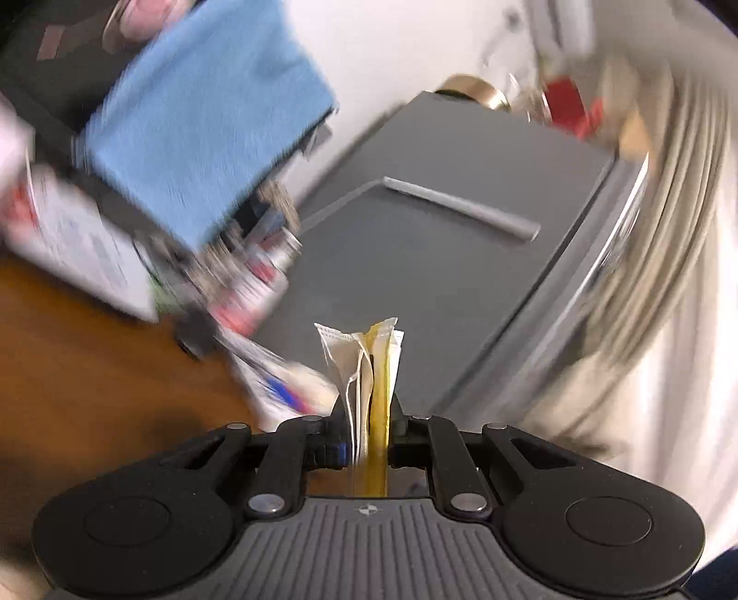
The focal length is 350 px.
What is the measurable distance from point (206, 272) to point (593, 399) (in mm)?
826

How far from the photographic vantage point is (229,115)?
0.42 metres

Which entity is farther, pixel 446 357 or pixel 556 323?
pixel 446 357

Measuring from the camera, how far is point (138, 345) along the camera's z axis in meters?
0.31

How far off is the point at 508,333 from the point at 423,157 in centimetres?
38.5

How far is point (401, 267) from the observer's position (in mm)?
545

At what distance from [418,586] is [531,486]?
0.114ft

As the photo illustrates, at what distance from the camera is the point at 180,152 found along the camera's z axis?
1.341ft

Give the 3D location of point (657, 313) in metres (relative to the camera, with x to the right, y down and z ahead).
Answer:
(0.727, -0.024, 0.643)

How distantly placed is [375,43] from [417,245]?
1.783ft

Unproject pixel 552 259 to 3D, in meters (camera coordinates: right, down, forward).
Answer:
(0.268, -0.093, 0.447)

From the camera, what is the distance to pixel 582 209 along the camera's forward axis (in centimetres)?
44.0

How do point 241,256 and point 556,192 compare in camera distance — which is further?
point 241,256

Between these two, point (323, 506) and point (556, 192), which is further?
point (556, 192)

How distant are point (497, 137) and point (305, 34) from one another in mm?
449

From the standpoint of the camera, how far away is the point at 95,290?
26.5 centimetres

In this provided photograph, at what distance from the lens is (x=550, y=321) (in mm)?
413

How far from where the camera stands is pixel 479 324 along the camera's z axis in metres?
0.46

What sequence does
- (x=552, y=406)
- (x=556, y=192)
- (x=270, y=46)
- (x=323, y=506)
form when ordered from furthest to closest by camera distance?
(x=552, y=406), (x=556, y=192), (x=270, y=46), (x=323, y=506)

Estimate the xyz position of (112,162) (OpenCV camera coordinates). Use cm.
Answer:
(-36.3, -22.6, 34.2)

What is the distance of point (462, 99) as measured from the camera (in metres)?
0.63

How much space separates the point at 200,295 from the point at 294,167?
0.38 metres

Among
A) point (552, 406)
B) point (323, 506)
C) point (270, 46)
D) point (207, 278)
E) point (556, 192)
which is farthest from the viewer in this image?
point (552, 406)
